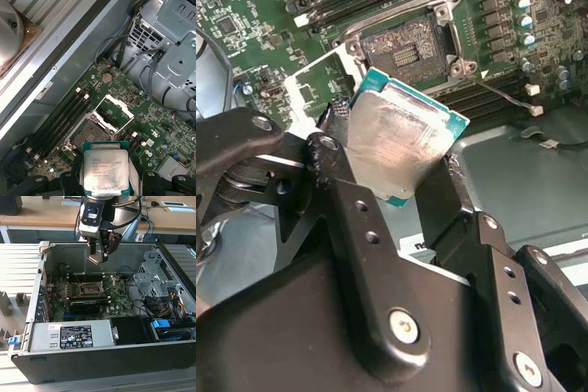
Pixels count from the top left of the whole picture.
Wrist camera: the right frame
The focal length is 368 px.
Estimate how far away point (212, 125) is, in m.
0.093
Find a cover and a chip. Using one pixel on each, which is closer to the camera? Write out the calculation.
Cover: at (314, 87), depth ~ 31.0 cm
Chip: at (391, 143), depth ~ 14.5 cm
Comparison: 14.5 < 31.0
Closer to the camera: chip
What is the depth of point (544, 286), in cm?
10.2
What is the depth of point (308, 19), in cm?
26.2
